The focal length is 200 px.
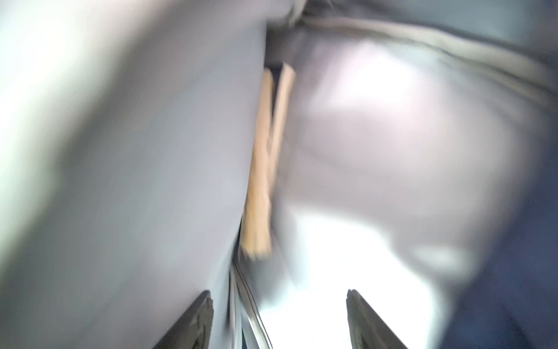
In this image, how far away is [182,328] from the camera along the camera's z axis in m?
0.067

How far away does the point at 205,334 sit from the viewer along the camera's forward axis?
8.2cm

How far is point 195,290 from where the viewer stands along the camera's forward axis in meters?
0.134

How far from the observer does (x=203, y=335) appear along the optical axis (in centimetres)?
8.0

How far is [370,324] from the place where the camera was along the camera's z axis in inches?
2.68

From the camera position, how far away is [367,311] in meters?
0.074
